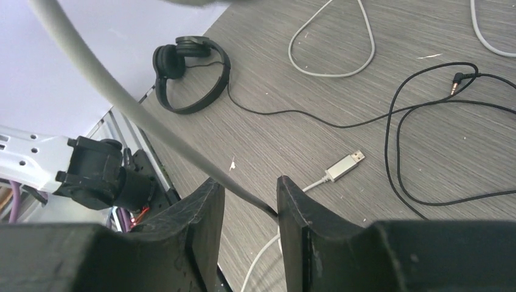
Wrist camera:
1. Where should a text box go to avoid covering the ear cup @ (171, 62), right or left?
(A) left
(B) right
(B) right
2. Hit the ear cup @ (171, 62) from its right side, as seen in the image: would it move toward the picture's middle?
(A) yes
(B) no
(B) no
